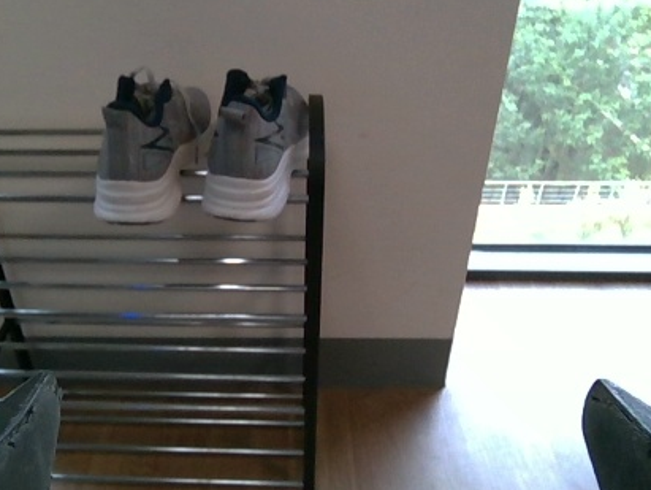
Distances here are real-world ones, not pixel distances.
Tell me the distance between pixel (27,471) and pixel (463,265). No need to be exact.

87 centimeters

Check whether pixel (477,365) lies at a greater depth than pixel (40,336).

yes

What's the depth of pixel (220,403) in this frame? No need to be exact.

102 centimeters

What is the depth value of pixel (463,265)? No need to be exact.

92 centimeters

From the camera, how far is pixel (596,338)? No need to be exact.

122 centimeters

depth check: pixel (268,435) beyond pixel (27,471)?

yes

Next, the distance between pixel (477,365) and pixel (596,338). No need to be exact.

26 centimeters

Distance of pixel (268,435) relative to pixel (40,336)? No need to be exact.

40 centimeters

